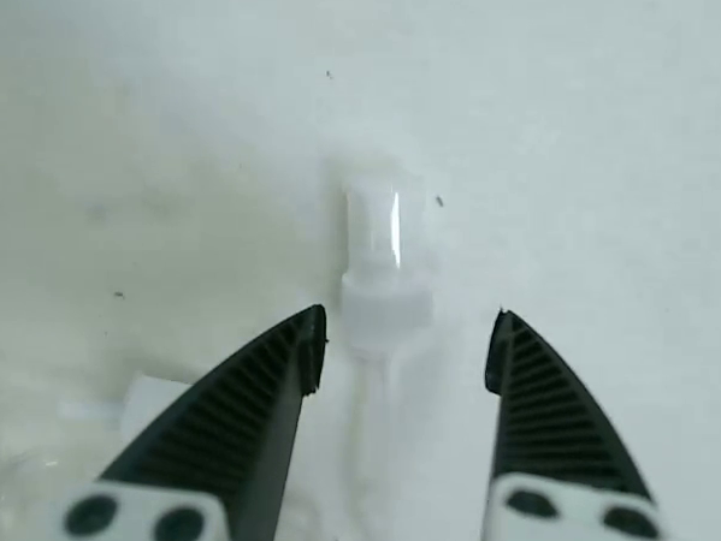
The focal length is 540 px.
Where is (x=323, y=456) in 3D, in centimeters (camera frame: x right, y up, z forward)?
(-1.1, -5.5, 16.0)

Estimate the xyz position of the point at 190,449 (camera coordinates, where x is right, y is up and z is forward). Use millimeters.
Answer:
(-28, -29, 89)

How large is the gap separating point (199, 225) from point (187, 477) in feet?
0.228

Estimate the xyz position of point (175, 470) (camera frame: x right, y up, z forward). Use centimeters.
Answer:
(-2.8, -3.1, 8.4)

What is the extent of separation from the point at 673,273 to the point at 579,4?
0.243 feet

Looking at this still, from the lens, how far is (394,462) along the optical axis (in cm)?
16.2

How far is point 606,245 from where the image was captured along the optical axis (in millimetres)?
143

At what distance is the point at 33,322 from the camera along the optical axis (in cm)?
14.2

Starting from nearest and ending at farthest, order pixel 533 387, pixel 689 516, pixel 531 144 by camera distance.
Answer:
pixel 533 387 → pixel 531 144 → pixel 689 516

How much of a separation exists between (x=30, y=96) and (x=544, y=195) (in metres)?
0.125

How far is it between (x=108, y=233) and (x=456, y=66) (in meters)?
0.094

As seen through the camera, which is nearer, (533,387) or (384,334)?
(533,387)

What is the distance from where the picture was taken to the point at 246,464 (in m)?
0.088

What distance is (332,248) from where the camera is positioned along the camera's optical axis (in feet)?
0.459

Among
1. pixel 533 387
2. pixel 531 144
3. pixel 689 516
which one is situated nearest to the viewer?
pixel 533 387

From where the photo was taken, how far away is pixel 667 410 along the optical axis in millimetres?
160

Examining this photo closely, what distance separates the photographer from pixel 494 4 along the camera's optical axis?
0.124 meters

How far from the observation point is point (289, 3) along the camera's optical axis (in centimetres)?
12.2

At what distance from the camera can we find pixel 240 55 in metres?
0.125

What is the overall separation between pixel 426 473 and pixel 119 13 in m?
0.145

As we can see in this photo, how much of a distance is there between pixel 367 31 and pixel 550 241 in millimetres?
70

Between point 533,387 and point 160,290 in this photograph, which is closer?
point 533,387
